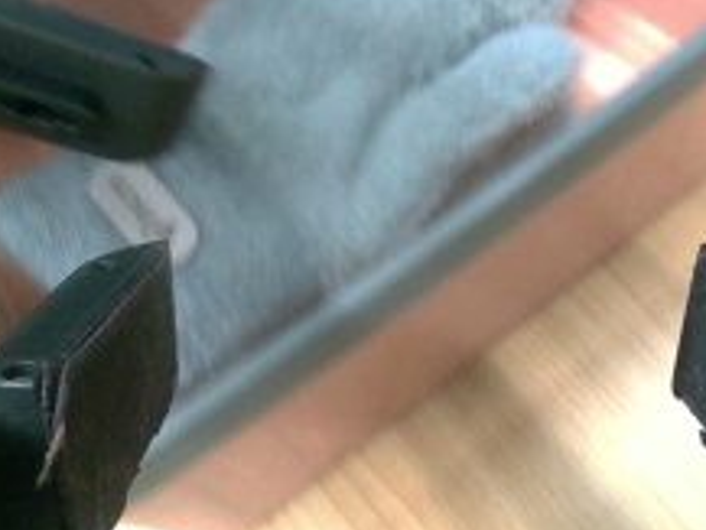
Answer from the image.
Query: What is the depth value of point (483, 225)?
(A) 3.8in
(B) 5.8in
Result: (B) 5.8in
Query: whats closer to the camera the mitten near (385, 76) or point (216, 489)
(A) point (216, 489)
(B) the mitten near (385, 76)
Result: (A) point (216, 489)
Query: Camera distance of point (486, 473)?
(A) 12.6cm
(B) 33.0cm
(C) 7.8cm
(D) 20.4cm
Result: (D) 20.4cm
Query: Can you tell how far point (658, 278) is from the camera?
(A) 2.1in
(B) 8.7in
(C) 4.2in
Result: (B) 8.7in
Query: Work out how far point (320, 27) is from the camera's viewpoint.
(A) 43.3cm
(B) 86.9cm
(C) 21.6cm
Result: (C) 21.6cm
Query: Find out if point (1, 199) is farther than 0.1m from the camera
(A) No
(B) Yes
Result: (B) Yes
